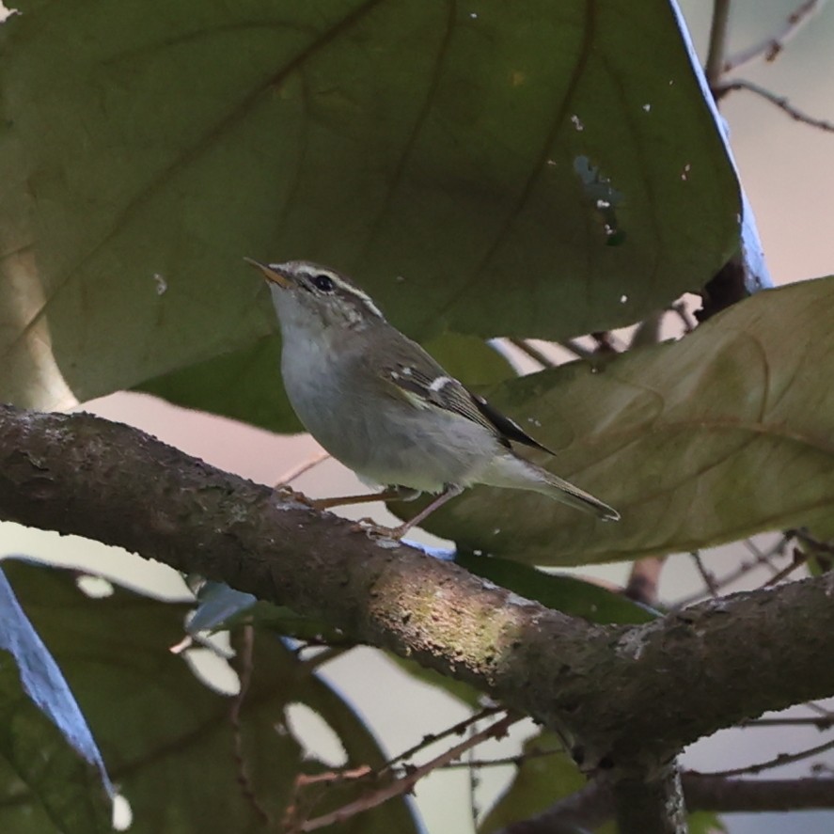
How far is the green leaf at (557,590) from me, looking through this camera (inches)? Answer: 15.7 in
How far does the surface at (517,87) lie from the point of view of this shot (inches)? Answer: 15.9 in
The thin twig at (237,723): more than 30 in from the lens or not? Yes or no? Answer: no
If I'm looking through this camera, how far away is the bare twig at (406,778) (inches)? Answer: 14.3 in
